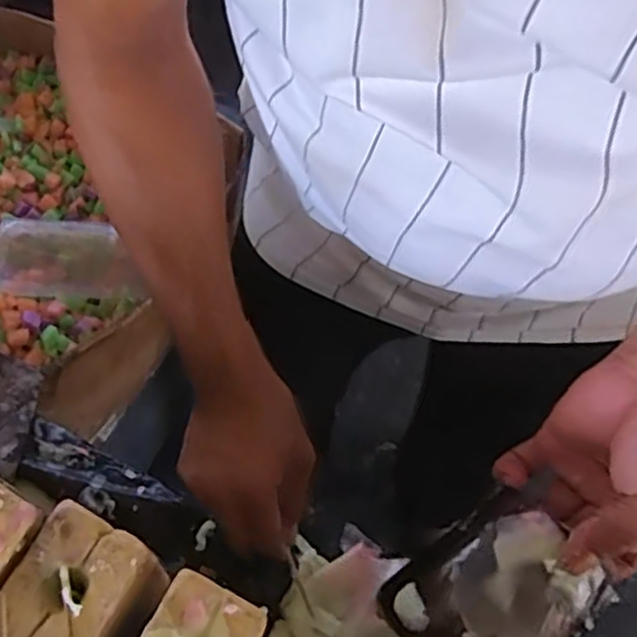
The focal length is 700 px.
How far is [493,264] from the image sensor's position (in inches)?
14.12

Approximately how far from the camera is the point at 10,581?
0.29 metres

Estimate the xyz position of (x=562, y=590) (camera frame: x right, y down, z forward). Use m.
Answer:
(0.126, 0.145, 0.407)

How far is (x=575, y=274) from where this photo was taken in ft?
1.17

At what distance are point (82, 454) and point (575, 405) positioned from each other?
1.117 ft

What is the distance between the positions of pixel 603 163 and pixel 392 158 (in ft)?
0.27

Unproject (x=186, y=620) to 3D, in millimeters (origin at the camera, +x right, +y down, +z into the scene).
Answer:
(-59, 129, 299)

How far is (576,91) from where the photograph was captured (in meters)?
0.28

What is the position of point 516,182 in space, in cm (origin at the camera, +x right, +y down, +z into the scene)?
(7.6, -5.5, 29.4)

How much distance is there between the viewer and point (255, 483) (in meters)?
0.45

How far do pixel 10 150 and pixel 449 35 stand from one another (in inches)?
23.44

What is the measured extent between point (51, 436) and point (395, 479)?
32.83 inches

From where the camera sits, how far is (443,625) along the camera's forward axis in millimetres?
404

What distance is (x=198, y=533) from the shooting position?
50.1cm

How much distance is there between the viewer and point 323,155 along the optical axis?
352 millimetres

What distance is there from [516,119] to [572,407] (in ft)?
0.68

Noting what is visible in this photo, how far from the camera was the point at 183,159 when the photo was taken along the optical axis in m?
0.42
